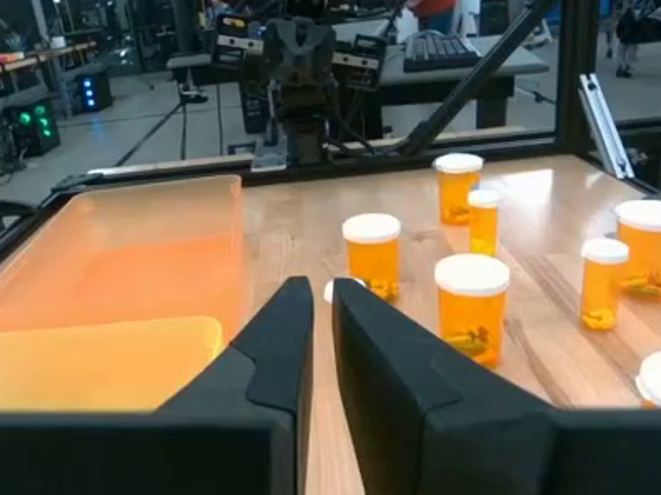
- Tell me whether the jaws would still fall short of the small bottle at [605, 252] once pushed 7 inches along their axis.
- Yes.
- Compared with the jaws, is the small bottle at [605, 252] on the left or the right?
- right
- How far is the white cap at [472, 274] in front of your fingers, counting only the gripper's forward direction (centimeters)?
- Still 20.7 centimeters.
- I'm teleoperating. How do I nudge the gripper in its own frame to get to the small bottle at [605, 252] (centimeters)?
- The gripper should go 20.7 centimeters to the right, 9.1 centimeters down and 22.7 centimeters forward.
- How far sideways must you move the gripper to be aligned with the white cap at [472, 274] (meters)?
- Estimate: 0.113 meters to the right.
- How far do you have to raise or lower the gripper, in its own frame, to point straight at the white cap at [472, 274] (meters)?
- The up/down offset of the white cap at [472, 274] from the tool axis, in the gripper frame, is 0.097 meters down.
